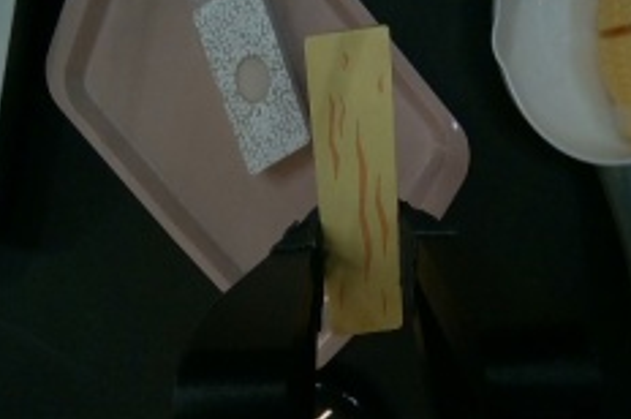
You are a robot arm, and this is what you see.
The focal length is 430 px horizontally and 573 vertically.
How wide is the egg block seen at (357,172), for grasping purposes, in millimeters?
23 mm
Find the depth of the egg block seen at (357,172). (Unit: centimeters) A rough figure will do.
12 cm
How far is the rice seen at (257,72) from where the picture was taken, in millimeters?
216 mm
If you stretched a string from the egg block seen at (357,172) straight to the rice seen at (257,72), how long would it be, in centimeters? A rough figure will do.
11 cm
